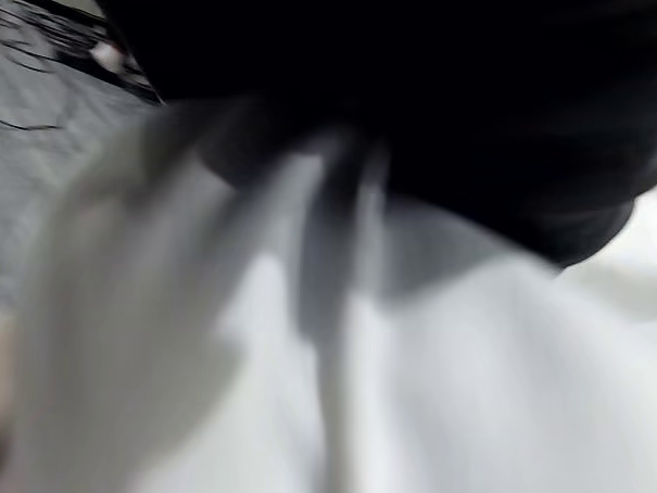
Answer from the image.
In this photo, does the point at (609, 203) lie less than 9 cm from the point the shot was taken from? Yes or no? Yes
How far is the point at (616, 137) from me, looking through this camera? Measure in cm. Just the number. 7.9
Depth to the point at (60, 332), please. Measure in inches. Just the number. 2.5
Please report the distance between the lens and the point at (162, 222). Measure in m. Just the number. 0.069
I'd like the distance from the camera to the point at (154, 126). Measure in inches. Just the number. 3.1
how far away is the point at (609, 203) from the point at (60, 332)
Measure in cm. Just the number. 10.5
